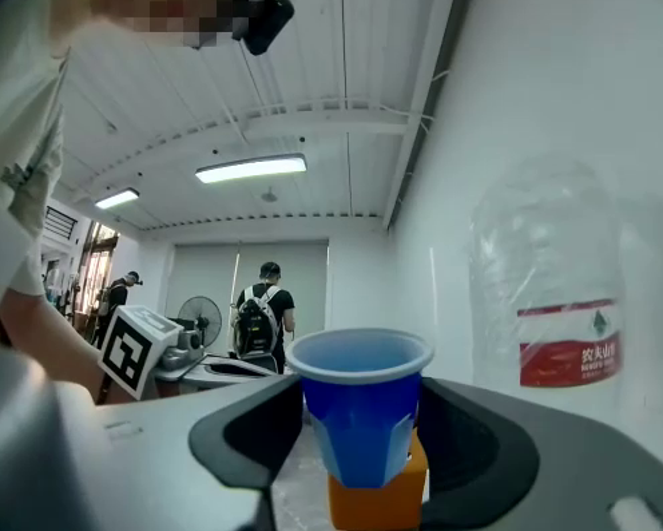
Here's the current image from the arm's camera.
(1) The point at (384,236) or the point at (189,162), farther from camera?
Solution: The point at (384,236) is more distant.
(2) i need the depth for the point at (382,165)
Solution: Approximately 6.9 feet.
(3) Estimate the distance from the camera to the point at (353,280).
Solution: Roughly 9.9 feet.
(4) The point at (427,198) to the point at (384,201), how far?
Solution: approx 4.3 feet
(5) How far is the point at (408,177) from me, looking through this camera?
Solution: 6.9 feet.
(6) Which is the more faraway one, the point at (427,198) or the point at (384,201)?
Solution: The farther one is the point at (384,201).
